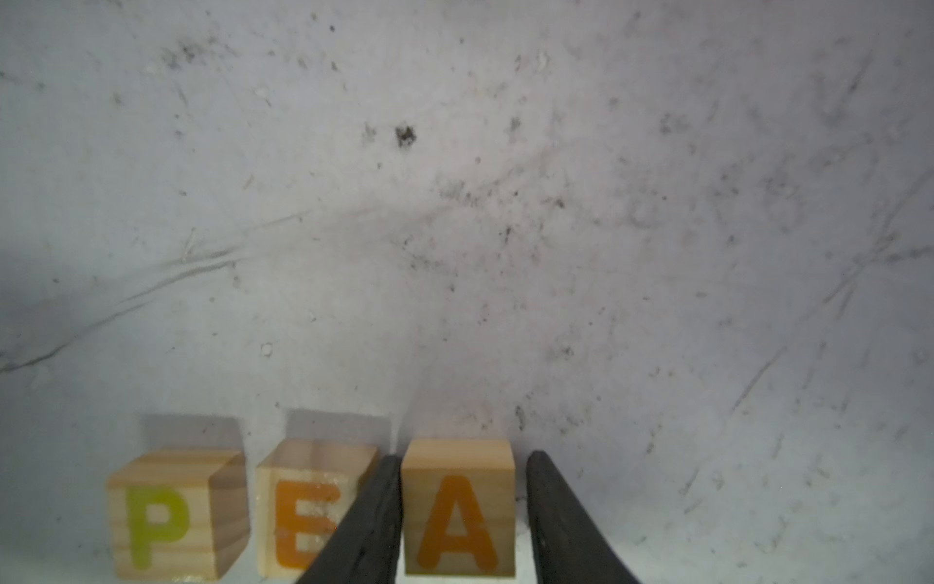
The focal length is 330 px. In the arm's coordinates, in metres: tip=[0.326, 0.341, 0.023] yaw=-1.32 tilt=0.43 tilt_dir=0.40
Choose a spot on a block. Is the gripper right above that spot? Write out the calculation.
Block: at (458, 475)
Spot straight below the gripper: (463, 472)
Gap right in the picture ~ -0.001 m
Gap up in the picture ~ 0.003 m
Picture right, in the arm's axes = (cos(yaw), sin(yaw)) = (cos(-1.32), sin(-1.32)) = (0.248, -0.969)
Picture up, in the arm's axes = (-sin(yaw), cos(yaw)) = (0.969, 0.248)
Move = gap right * picture right + gap up * picture up = -0.001 * (0.248, -0.969) + 0.003 * (0.969, 0.248) = (0.003, 0.002) m
Target = tip + move = (0.326, 0.341) + (0.003, 0.002) = (0.329, 0.343) m
Distance to move = sqrt(0.003**2 + 0.002**2) = 0.004 m
Lined up (within 0.02 m)? 0.004 < 0.02, so yes
